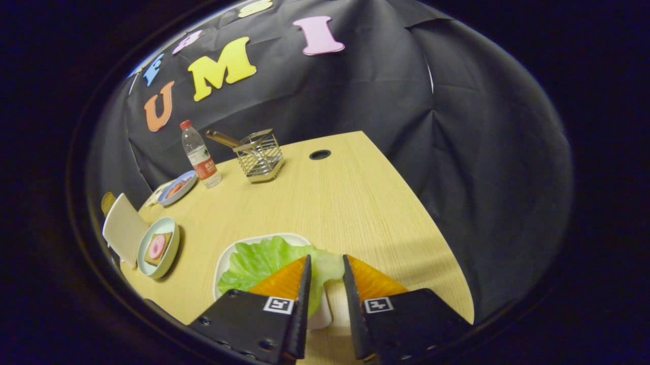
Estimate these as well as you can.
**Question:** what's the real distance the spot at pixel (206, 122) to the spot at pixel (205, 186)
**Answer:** Just about 41.5 cm.

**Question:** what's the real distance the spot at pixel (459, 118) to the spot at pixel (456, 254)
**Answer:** Just about 71.4 cm.

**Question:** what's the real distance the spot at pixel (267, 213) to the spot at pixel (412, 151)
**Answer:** Just about 71.8 cm.

